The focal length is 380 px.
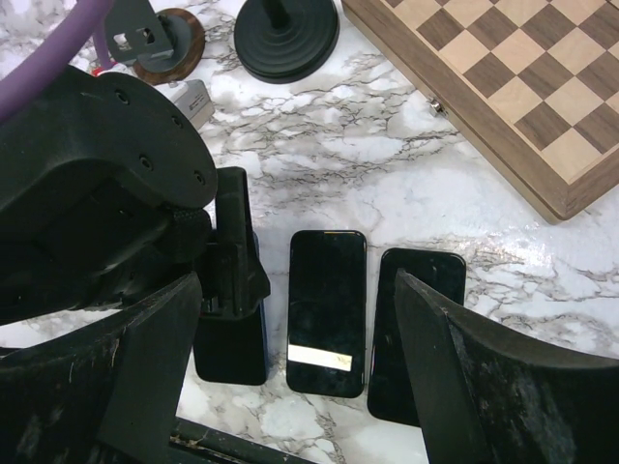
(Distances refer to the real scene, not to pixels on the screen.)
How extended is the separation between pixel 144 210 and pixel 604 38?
36.6 centimetres

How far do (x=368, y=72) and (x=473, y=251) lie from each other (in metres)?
0.198

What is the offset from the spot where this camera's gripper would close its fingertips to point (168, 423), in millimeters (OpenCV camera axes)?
(-38, 39, -33)

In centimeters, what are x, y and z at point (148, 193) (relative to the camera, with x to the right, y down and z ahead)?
(-5.4, -1.3, 12.4)

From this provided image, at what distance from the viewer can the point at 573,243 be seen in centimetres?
30.7

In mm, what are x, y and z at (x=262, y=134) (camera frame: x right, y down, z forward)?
(-51, -102, 389)

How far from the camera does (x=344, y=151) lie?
0.366 metres

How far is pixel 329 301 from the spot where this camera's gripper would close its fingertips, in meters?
0.198

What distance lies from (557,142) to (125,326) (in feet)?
1.078

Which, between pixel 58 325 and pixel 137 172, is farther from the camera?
pixel 58 325

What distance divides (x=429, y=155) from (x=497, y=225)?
0.281 feet

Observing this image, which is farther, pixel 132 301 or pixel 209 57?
pixel 209 57

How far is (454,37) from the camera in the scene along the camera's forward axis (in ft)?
1.078

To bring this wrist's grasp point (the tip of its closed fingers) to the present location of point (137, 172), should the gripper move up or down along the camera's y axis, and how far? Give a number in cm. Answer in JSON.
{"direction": "up", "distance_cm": 3.9}

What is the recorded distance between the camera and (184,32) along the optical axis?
0.419 m

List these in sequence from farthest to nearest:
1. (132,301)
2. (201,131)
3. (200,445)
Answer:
(201,131), (200,445), (132,301)

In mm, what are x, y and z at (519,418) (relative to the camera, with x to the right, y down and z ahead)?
(33, 29, 59)

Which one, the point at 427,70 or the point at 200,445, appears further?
the point at 200,445

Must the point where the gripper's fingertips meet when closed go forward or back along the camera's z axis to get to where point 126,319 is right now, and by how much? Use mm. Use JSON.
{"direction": "back", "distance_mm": 50}

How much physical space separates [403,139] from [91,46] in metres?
0.400

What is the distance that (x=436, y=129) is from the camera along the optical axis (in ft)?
1.138

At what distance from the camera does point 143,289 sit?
21.9 centimetres

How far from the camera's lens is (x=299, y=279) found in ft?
1.154

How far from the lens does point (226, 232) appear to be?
9.90 inches

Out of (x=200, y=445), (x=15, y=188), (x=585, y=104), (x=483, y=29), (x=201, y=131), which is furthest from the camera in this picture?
(x=201, y=131)

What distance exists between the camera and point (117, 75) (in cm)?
13.1

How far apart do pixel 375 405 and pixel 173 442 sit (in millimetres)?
208
